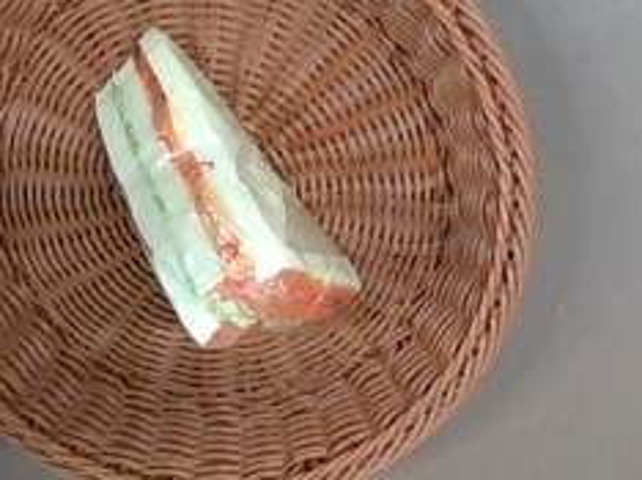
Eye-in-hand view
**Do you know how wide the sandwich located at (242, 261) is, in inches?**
Approx. 2.4 in

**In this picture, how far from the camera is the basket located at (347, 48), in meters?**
Approx. 0.492 m

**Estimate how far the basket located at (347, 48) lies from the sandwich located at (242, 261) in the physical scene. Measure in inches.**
Approx. 5.4 in

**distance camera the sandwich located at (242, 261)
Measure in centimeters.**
Approx. 40.3 cm

